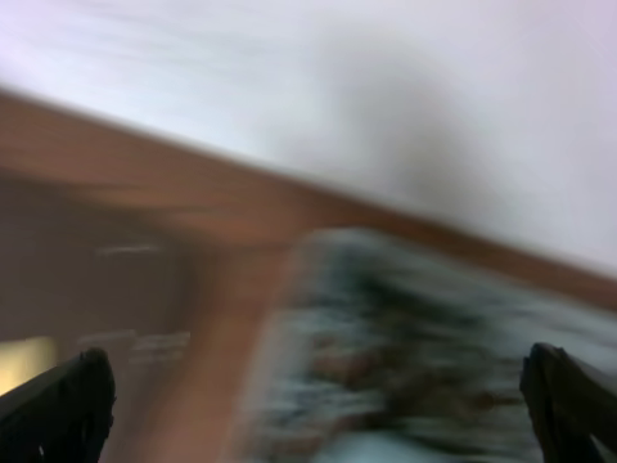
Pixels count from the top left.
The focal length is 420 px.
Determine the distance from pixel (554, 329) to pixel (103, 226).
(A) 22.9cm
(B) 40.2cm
B
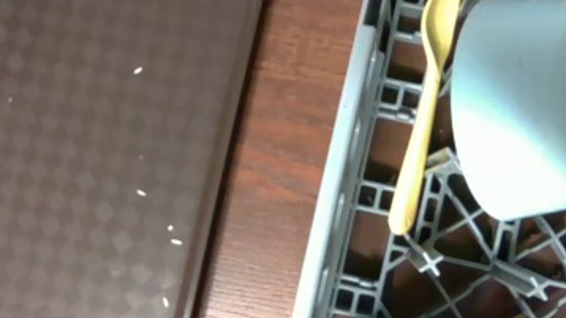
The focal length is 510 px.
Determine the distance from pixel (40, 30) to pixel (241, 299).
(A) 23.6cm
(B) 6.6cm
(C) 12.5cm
A
